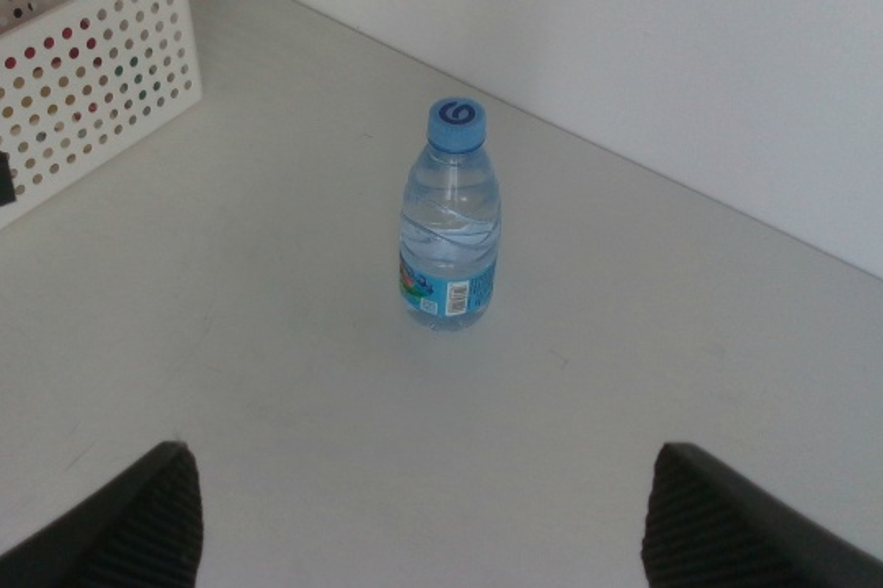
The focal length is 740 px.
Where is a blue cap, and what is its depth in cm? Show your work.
Location: (456, 113)
Edge pixels: (428, 125), (485, 125)
Size in pixels = 485 - 428 = 57 px
Real size ~ 3.1 cm
Distance = focal length * real size / size in pixels = 740 * 3.1 / 57 = 40.2 cm
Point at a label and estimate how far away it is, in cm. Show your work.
Location: (444, 297)
Edge pixels: (401, 286), (492, 289)
Size in pixels = sqrt((492 - 401)**2 + (289 - 286)**2) = 91 px
Real size ~ 6.1 cm
Distance = focal length * real size / size in pixels = 740 * 6.1 / 91 = 49.6 cm
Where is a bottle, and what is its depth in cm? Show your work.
Location: (451, 202)
Edge pixels: (402, 210), (500, 216)
Size in pixels = sqrt((500 - 402)**2 + (216 - 210)**2) = 98 px
Real size ~ 6.0 cm
Distance = focal length * real size / size in pixels = 740 * 6.0 / 98 = 45.3 cm
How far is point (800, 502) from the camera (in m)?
0.436
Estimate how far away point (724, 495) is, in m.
0.095
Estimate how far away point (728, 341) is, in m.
0.512
